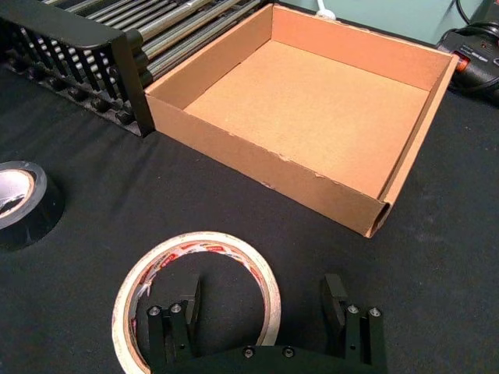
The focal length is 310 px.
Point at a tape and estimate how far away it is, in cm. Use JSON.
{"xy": [32, 202], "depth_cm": 19.5}
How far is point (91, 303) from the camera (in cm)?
17.9
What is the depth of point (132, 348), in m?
0.157
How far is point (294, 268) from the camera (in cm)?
19.2
